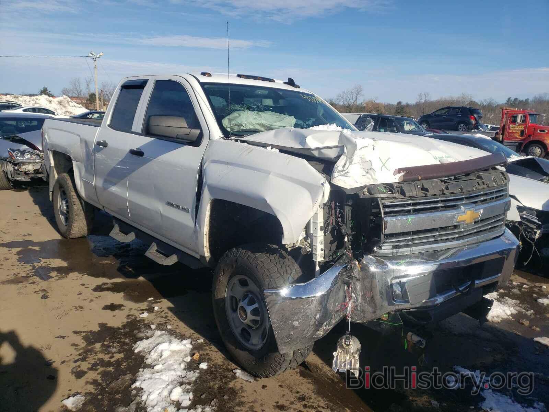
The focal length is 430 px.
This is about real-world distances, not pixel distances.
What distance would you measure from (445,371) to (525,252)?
10.4 ft

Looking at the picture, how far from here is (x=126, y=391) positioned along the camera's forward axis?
287 cm

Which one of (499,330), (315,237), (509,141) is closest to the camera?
(315,237)

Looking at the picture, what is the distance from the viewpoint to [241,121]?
11.9 feet

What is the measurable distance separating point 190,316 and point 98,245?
2816mm

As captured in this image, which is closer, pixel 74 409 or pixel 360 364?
pixel 74 409

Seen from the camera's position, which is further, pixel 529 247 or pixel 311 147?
pixel 529 247

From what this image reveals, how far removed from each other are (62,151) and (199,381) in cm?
415

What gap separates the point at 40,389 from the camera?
2.88m

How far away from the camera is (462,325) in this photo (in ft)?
13.2

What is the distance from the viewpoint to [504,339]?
12.5 feet

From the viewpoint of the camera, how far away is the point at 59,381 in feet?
9.77

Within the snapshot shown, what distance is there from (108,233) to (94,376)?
417cm

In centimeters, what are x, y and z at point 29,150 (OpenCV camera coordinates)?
(-543, -123, 943)

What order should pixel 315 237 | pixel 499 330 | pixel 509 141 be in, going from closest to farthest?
pixel 315 237, pixel 499 330, pixel 509 141

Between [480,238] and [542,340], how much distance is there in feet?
4.74

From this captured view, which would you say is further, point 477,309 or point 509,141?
point 509,141

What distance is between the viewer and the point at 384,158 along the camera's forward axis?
2666 millimetres

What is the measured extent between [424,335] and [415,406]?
47 cm

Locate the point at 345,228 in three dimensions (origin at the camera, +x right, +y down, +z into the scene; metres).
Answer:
(0.43, 0.14, 2.62)

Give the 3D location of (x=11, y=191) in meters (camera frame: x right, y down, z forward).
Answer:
(-6.08, -0.34, 9.85)

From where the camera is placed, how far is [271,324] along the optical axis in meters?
2.65

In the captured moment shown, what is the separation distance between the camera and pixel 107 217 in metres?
7.98
